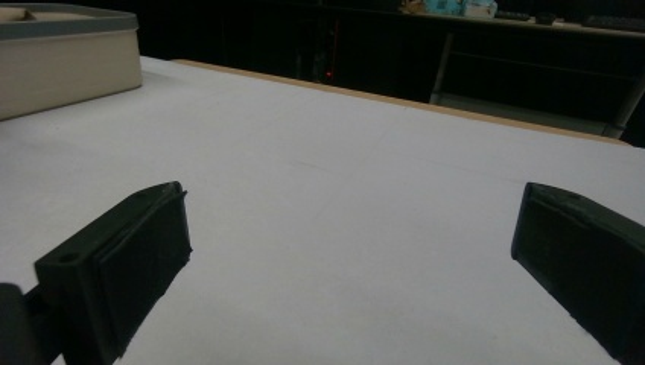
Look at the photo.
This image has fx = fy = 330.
Which one is deeper in the image, the point at (55, 204) or the point at (274, 38)? Answer in a sentence.
Measured from the camera, the farther of the point at (274, 38) and the point at (55, 204) is the point at (274, 38).
Length of the straight line joining the point at (55, 204) and the point at (104, 84) (cm)? Answer in a sentence.
The point at (55, 204) and the point at (104, 84) are 25.4 cm apart.
Range to the point at (393, 154) (cm)? Answer in a sentence.
The camera sees the point at (393, 154) at a depth of 35.0 cm.
For this image, determine the depth of the point at (530, 139). Report lengths in cm. Answer in a sentence.
The distance from the camera to the point at (530, 139) comes out to 42.5 cm.
Need depth of the point at (581, 82) from the camera. Report lengths in cm. Answer in a sentence.
The distance from the camera to the point at (581, 82) comes out to 152.2 cm.
Looking from the camera, how much further away is the point at (641, 113) than the point at (104, 84) (cm)? Answer in a sentence.
The depth gap between the point at (104, 84) and the farther point at (641, 113) is 103.5 cm.
How long would a straight line from the point at (393, 154) to the point at (641, 113) be (cm)? Answer in a sentence.
The estimated distance from the point at (641, 113) to the point at (393, 154) is 176.2 cm.
